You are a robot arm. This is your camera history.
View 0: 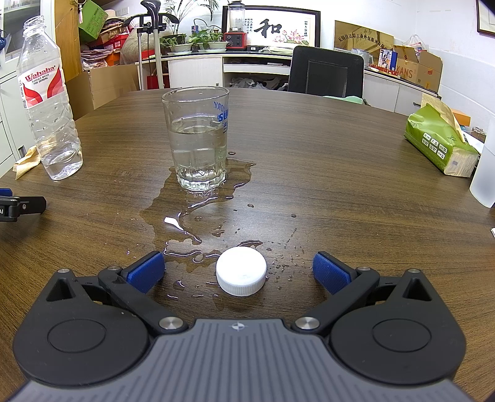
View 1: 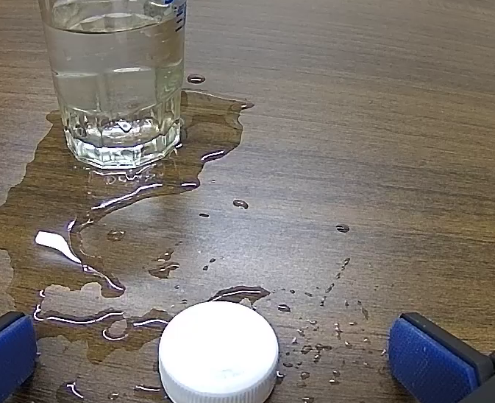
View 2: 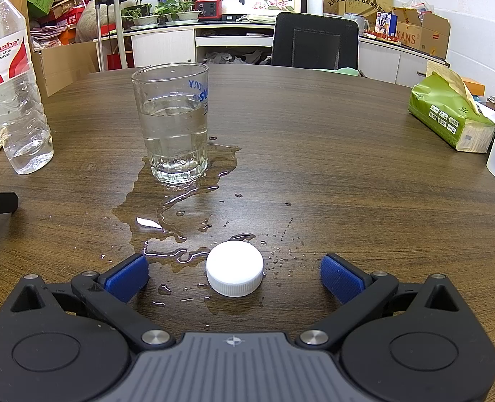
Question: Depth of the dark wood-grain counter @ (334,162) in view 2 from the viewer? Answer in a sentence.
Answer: The dark wood-grain counter @ (334,162) in view 2 appears at a camera distance of 25.6cm.

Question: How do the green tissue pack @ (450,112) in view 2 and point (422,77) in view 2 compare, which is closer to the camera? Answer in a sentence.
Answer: For the green tissue pack @ (450,112) in view 2 versus point (422,77) in view 2, closer to the camera is the green tissue pack @ (450,112) in view 2.

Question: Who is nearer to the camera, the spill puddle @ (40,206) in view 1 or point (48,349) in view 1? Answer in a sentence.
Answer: Depth-wise, of the spill puddle @ (40,206) in view 1 and point (48,349) in view 1, the nearer is point (48,349) in view 1.

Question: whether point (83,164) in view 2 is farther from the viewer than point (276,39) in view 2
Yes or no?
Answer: No

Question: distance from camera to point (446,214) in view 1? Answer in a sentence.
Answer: The depth of point (446,214) in view 1 is 20.9cm.

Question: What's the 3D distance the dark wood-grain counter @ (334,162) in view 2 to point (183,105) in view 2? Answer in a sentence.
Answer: From the dark wood-grain counter @ (334,162) in view 2 to point (183,105) in view 2 it is 15.6cm.

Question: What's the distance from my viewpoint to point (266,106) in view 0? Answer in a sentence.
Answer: Point (266,106) in view 0 is at a depth of 45.3cm.

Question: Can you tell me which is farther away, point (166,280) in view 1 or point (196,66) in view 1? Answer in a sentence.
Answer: Comparing how far point (166,280) in view 1 and point (196,66) in view 1 are from the camera, the farther is point (196,66) in view 1.

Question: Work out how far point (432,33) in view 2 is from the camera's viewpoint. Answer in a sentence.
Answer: Point (432,33) in view 2 appears at a camera distance of 120.6cm.

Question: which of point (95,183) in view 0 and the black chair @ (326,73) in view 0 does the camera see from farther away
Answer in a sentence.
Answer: Seen from the camera, of point (95,183) in view 0 and the black chair @ (326,73) in view 0 the further one is the black chair @ (326,73) in view 0.

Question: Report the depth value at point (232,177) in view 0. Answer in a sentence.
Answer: Point (232,177) in view 0 has a depth from the camera of 24.3cm.

